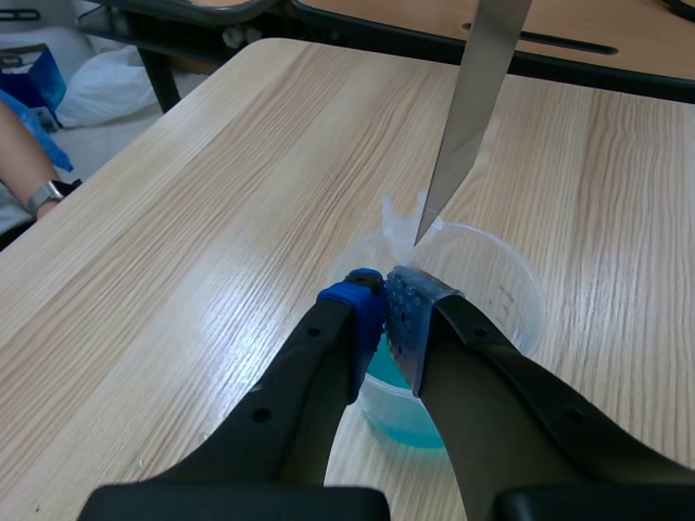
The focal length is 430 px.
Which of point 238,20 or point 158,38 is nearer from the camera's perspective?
point 238,20

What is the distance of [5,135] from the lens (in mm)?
561

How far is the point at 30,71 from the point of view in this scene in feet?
5.205

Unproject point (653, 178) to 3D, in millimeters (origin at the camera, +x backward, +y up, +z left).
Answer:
(-352, 76, -252)

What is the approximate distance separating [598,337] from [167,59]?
134.9cm

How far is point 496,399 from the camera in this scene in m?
0.078

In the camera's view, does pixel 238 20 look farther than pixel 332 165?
Yes

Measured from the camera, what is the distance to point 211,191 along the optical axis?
1.184ft

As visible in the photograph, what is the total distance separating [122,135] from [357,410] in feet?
6.118

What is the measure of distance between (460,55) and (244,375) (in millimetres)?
442

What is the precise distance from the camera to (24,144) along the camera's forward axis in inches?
22.30

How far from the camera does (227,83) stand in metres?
0.473

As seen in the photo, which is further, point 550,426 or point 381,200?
point 381,200

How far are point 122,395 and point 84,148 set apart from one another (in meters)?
1.786

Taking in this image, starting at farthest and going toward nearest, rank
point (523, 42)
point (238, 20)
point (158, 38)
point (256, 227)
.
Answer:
1. point (158, 38)
2. point (238, 20)
3. point (523, 42)
4. point (256, 227)

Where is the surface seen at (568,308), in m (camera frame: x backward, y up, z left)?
(-0.277, -0.026, -0.142)

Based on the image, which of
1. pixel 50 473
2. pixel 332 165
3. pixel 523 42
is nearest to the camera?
pixel 50 473

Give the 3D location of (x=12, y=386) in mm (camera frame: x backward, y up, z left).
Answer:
(-257, -72, 206)

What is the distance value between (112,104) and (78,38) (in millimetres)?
499

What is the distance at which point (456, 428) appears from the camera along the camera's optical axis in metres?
0.093

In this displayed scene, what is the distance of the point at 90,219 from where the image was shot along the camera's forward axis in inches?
13.58

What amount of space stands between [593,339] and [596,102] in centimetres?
28.3

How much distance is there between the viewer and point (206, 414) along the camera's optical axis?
243 mm
